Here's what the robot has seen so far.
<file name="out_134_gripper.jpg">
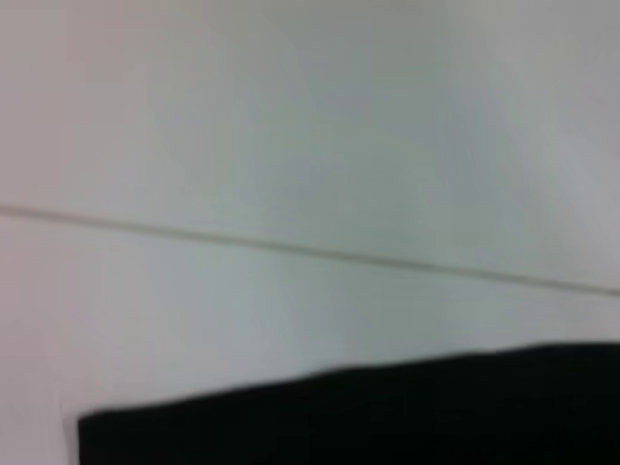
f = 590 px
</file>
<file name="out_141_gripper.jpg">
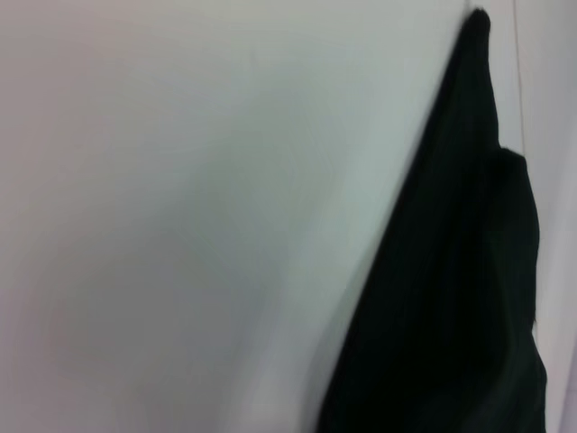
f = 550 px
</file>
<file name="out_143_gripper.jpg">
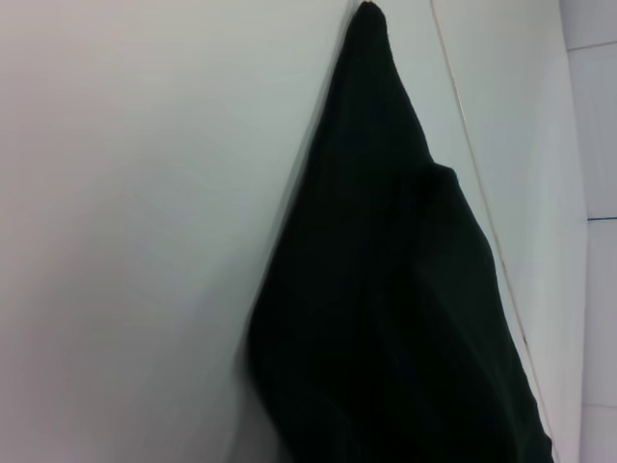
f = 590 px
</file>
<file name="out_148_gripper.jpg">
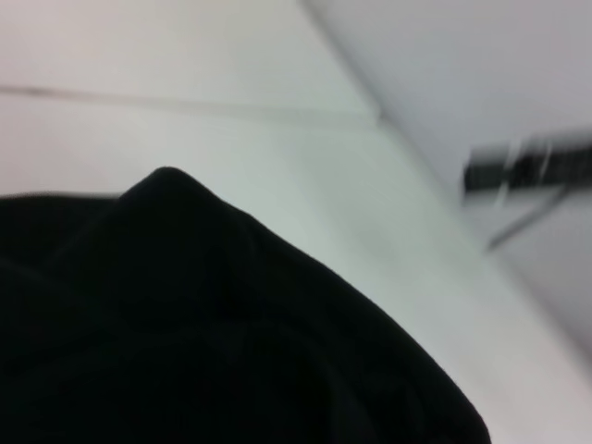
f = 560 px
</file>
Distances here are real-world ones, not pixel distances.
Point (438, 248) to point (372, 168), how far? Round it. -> 4 inches.
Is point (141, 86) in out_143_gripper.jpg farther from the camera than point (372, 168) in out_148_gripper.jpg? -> No.
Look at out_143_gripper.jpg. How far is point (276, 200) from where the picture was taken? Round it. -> 7 inches.
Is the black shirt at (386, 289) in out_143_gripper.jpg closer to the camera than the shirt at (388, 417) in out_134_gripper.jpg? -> Yes.
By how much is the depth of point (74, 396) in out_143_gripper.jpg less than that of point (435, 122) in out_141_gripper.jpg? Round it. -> 5 inches.
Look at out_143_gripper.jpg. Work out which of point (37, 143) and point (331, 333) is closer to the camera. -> Point (37, 143).
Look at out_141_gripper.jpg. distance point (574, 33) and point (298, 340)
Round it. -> 23 inches.
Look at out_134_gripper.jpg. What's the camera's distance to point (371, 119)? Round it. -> 17 inches.
